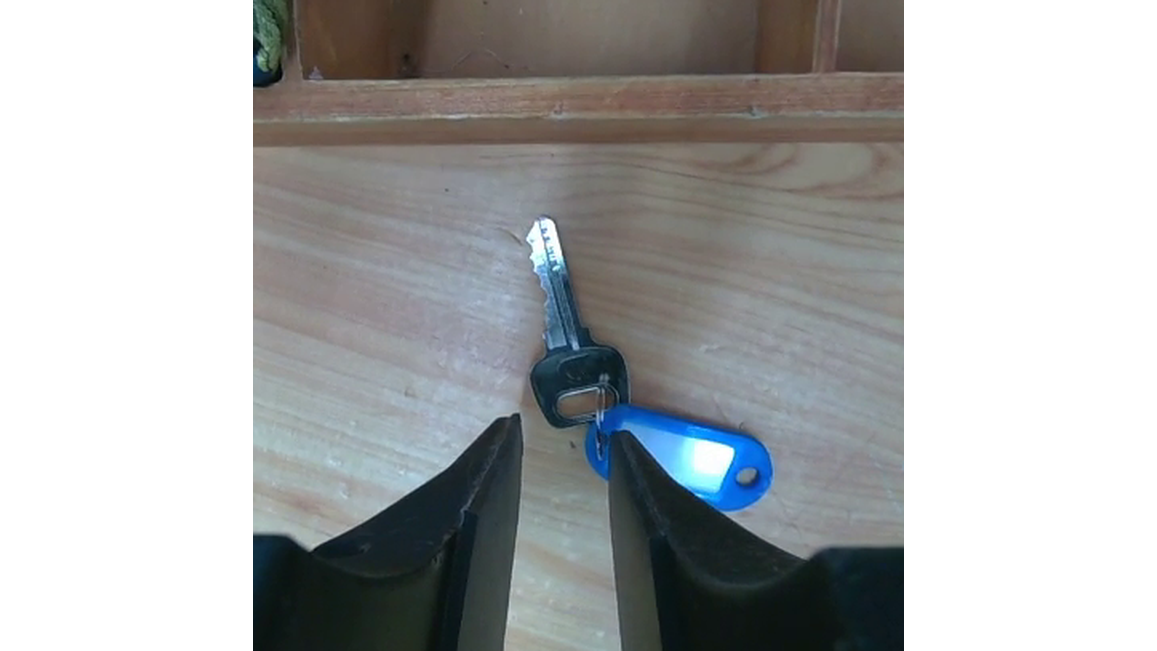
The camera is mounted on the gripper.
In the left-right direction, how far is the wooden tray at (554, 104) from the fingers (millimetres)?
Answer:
1 millimeter left.
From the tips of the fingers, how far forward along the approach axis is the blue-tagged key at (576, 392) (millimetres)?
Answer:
15 millimeters.
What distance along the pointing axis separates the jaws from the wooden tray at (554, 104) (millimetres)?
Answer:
14 millimeters.
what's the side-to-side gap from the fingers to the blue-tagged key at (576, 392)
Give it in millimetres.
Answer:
4 millimeters right.
